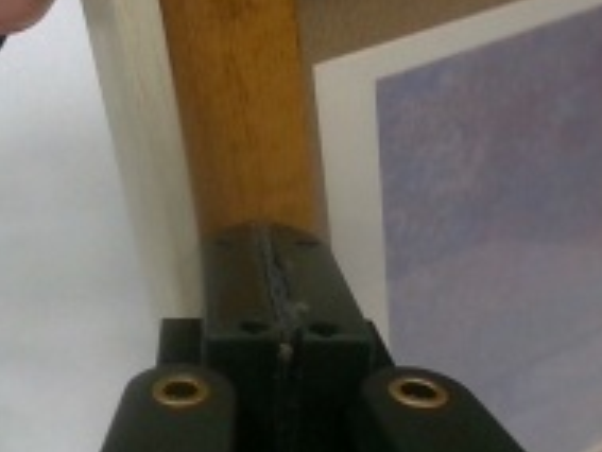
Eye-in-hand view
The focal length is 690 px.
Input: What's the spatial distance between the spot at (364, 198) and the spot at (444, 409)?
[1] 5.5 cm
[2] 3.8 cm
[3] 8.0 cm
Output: [3]
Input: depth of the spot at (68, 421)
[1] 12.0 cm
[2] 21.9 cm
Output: [2]
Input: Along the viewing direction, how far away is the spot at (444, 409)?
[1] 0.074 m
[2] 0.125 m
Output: [1]
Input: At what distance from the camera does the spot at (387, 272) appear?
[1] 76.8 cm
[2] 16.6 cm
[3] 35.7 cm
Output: [2]
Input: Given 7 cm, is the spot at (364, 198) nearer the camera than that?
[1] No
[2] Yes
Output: [1]
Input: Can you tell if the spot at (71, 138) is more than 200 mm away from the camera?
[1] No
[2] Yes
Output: [2]
